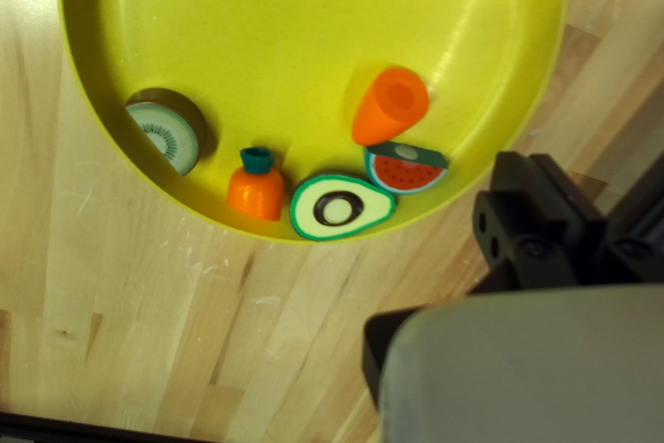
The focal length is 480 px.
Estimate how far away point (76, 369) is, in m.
0.412
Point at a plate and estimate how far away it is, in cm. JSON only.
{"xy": [267, 36], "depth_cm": 25.9}
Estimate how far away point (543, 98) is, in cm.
29.1
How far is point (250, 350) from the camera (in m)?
0.410
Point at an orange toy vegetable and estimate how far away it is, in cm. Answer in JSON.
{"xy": [393, 108], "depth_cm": 25.7}
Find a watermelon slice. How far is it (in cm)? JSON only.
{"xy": [408, 167], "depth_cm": 28.6}
